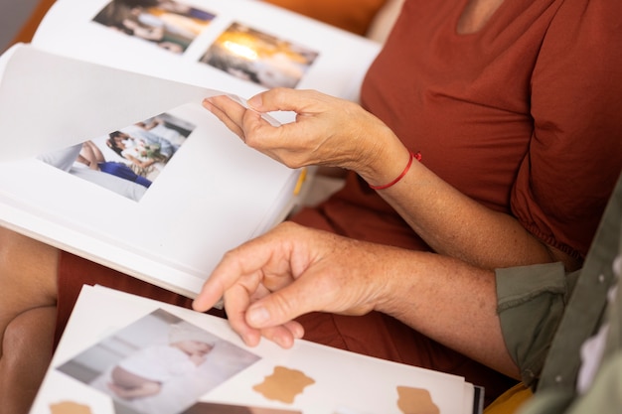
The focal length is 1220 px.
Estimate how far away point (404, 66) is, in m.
1.28
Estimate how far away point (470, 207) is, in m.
1.20
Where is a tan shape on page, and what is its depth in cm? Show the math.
Location: (283, 384)
Endpoints: (252, 388), (313, 379)
Apparent size = √((313 - 252)² + (388 - 379)²) = 62 px
Actual size ≈ 5.0 cm
Depth = focal length · actual size / apparent size = 1220 · 5.0 / 62 = 98.4 cm
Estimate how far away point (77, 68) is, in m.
1.22
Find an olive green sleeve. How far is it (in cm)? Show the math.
Location: (532, 312)
Endpoints: (523, 380), (538, 264)
Apparent size = √((538 - 523)² + (380 - 264)²) = 117 px
Actual size ≈ 10.4 cm
Depth = focal length · actual size / apparent size = 1220 · 10.4 / 117 = 108.4 cm
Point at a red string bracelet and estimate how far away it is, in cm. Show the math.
Location: (402, 173)
Endpoints: (372, 189), (420, 153)
Apparent size = √((420 - 372)² + (189 - 153)²) = 60 px
Actual size ≈ 6.1 cm
Depth = focal length · actual size / apparent size = 1220 · 6.1 / 60 = 124.0 cm
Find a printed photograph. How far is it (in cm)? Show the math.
Location: (125, 155)
Endpoints: (40, 159), (195, 127)
Apparent size = √((195 - 40)² + (159 - 127)²) = 158 px
Actual size ≈ 15.0 cm
Depth = focal length · actual size / apparent size = 1220 · 15.0 / 158 = 115.8 cm
